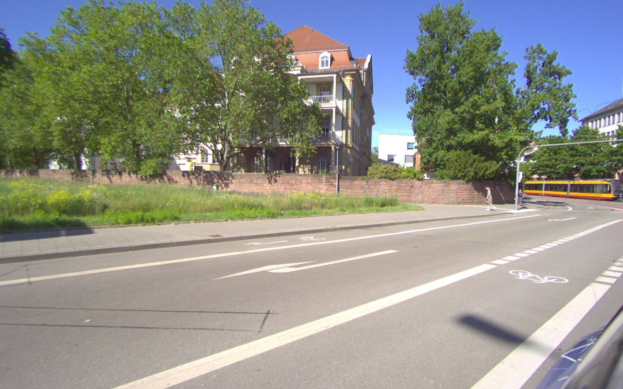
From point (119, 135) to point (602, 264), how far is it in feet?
132

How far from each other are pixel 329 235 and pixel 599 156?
284 ft

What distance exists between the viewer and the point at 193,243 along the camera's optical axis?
8.93 metres

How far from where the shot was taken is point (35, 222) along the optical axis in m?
9.26

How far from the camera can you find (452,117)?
32.6 meters

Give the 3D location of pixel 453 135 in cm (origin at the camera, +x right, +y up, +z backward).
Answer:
(1443, 574, -3411)

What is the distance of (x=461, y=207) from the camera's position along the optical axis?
25.9m

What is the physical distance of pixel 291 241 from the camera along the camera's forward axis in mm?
9633

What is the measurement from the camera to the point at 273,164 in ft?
145

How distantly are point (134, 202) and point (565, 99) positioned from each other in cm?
3448

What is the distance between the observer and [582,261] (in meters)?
7.40

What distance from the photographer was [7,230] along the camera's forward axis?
859 cm

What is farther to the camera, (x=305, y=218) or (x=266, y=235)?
(x=305, y=218)

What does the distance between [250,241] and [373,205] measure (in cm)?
1301

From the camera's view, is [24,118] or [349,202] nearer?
[349,202]

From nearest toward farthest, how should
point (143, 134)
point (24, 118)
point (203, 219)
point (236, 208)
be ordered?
point (203, 219) → point (236, 208) → point (143, 134) → point (24, 118)

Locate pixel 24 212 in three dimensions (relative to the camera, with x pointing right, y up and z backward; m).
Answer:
(-8.87, -0.53, -10.13)

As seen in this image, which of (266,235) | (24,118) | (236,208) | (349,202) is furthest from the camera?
(24,118)

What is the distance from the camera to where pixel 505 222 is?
1615 cm

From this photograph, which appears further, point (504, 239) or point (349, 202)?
point (349, 202)

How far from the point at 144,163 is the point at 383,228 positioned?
2866 centimetres

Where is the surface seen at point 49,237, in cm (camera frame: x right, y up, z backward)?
(-660, -105, -830)

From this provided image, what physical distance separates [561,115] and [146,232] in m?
36.0
